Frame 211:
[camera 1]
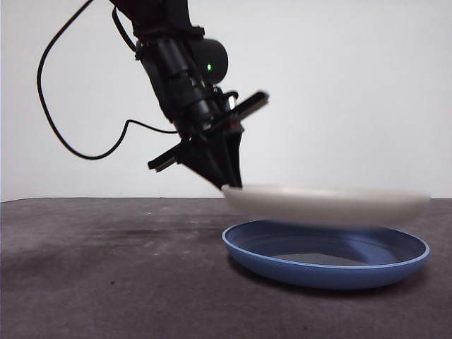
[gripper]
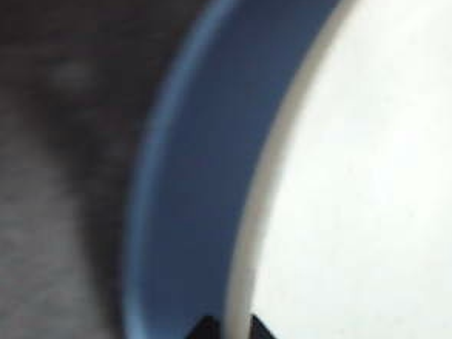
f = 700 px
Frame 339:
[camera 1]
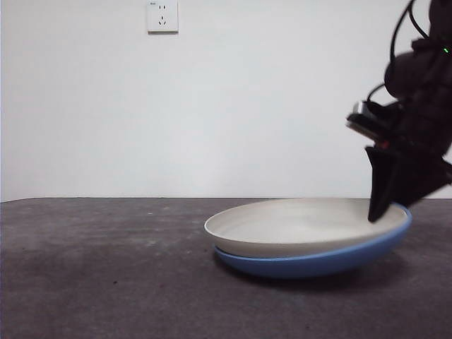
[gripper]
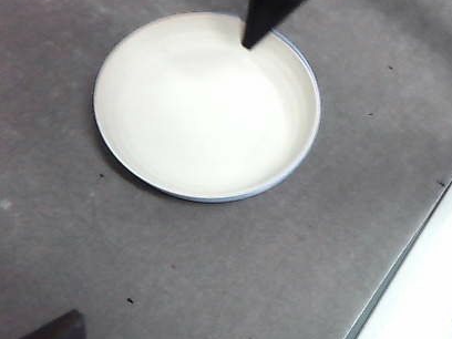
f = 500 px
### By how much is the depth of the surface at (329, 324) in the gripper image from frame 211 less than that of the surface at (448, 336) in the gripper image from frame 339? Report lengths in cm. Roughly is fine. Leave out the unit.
27

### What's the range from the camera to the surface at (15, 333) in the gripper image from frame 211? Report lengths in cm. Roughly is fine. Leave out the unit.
17

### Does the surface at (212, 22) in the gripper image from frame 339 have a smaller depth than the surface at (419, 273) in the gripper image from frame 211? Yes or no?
no

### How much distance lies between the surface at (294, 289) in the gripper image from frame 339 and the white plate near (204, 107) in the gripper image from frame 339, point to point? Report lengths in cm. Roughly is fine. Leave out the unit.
21

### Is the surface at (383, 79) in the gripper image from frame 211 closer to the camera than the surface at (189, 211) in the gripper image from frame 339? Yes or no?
yes

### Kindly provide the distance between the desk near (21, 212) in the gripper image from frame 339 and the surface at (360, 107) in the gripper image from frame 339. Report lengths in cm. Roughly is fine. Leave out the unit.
35

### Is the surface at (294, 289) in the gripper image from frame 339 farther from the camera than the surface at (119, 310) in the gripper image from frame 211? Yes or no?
yes

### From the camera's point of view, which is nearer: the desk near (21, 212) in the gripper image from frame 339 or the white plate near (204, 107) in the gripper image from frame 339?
desk

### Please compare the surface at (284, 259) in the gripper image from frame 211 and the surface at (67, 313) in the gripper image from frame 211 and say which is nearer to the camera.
surface at (284, 259) in the gripper image from frame 211

